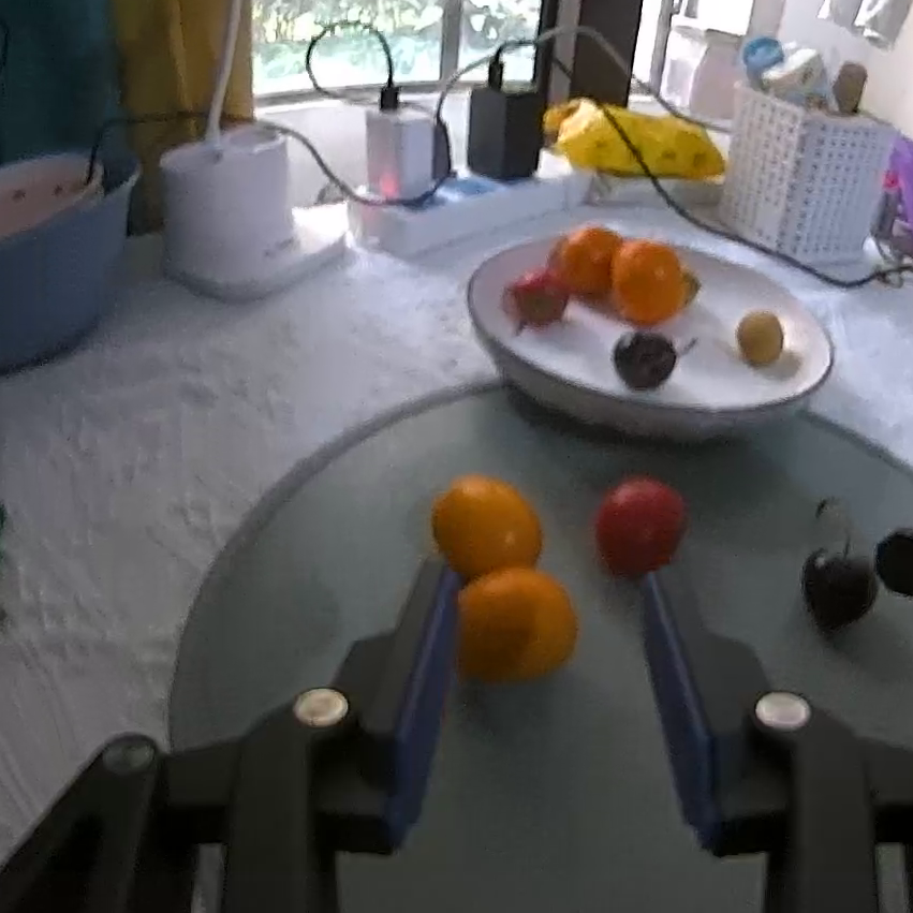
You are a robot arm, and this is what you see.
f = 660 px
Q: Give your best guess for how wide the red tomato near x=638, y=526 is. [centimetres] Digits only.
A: 2.9
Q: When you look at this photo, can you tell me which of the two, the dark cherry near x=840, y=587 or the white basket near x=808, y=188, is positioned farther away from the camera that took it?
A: white basket
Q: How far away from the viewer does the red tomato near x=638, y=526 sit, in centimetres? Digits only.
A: 20.6
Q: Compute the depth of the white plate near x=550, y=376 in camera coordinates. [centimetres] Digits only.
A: 24.7
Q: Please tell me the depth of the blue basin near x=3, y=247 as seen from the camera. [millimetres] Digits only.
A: 202
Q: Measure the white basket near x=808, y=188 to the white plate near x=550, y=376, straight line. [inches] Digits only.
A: 10.9
